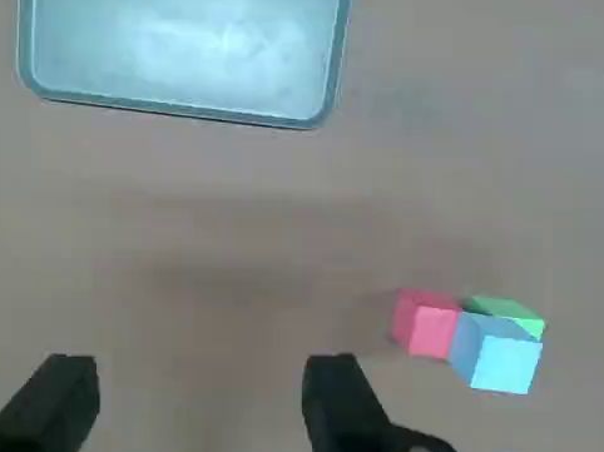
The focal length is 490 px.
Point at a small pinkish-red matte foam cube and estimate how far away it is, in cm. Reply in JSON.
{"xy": [425, 314], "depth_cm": 54.3}
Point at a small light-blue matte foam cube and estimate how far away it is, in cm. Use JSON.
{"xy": [495, 354], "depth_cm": 49.0}
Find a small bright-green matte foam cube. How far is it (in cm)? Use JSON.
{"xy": [480, 304], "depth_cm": 58.0}
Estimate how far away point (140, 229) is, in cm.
57.5
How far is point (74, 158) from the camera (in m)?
0.56
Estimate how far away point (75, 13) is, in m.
0.52
